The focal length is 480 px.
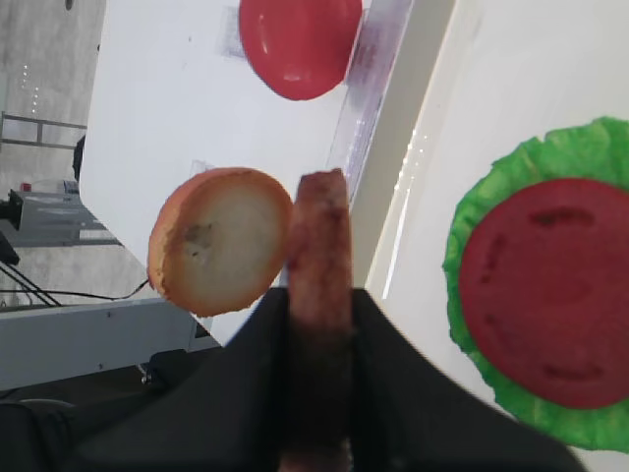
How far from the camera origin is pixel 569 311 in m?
0.179

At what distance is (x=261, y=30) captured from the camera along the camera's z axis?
239 millimetres

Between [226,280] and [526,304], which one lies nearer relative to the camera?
[526,304]

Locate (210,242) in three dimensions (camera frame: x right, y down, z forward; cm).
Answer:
(-6.1, 1.2, 27.5)

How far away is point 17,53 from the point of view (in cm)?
339.3

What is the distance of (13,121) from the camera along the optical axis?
283.2 cm

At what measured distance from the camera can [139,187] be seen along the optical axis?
0.489 meters

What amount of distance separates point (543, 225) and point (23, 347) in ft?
2.707

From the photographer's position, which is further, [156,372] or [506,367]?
[156,372]

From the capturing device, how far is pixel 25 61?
3274 millimetres

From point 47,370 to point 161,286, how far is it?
679mm

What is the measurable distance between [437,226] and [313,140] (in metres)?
0.110

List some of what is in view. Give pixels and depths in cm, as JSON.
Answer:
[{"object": "red tomato slice", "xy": [297, 41], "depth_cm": 25.1}]

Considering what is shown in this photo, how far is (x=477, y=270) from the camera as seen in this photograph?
20.4 cm

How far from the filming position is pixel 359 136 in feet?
0.926

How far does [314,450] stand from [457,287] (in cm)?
13.6

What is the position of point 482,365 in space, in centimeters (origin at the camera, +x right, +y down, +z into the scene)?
(7.1, 6.2, 20.7)

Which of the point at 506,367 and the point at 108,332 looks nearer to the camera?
the point at 506,367
